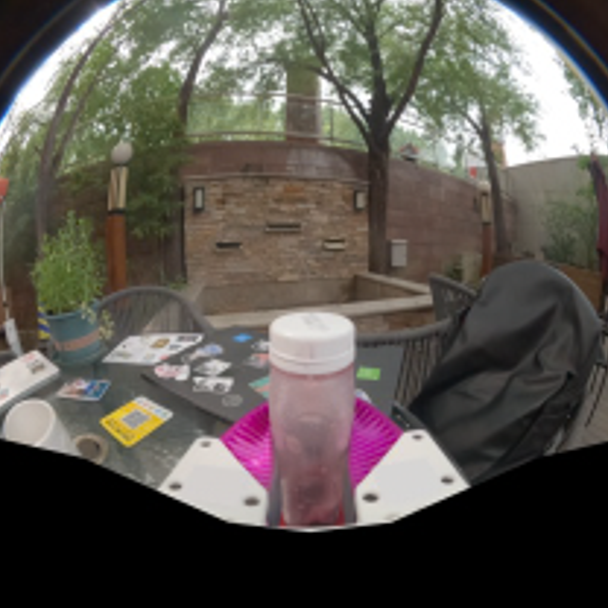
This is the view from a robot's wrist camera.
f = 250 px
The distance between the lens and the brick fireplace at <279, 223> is 326 centimetres.
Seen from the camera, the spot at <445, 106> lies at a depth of 342 centimetres.
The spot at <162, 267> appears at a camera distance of 282 centimetres.
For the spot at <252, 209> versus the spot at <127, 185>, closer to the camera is the spot at <127, 185>.
